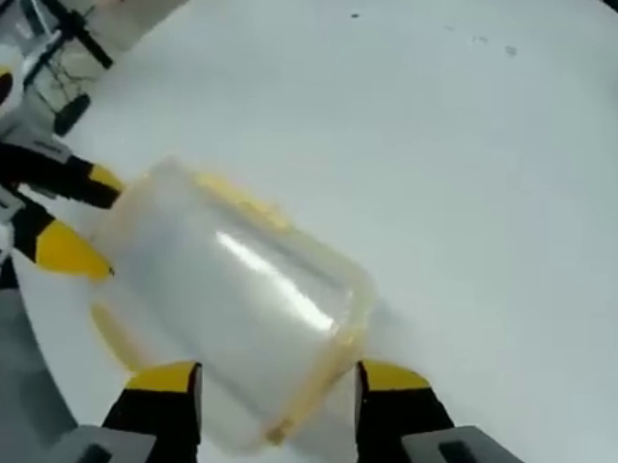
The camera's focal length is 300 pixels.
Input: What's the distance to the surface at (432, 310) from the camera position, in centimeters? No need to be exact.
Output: About 18 cm.
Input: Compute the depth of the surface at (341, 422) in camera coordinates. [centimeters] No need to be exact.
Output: About 16 cm.
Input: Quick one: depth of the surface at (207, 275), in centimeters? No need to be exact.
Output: About 22 cm.
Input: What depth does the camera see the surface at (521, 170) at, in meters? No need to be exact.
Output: About 0.20 m.
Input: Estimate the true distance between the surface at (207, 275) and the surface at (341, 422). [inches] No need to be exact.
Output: About 6 in.
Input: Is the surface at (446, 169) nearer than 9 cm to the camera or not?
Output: No.
